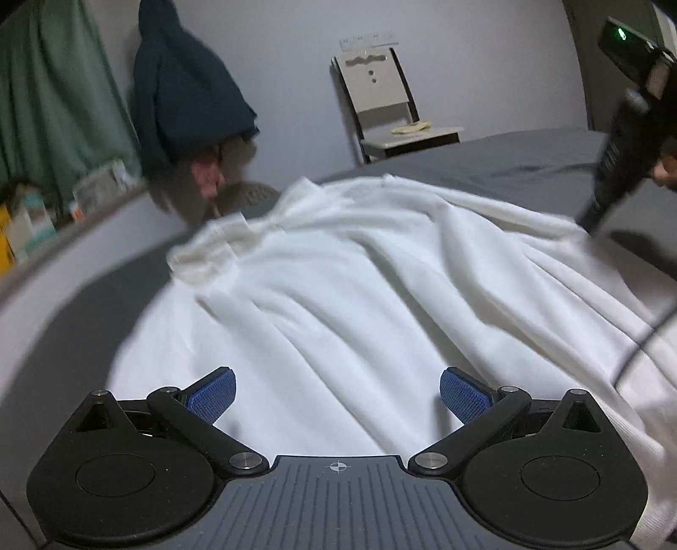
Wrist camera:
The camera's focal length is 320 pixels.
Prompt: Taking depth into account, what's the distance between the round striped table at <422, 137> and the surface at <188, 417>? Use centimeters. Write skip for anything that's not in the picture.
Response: skip

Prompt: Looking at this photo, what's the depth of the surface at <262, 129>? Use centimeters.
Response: about 157.6 centimeters

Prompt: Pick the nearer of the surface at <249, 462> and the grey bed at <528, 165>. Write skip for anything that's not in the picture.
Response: the surface at <249, 462>

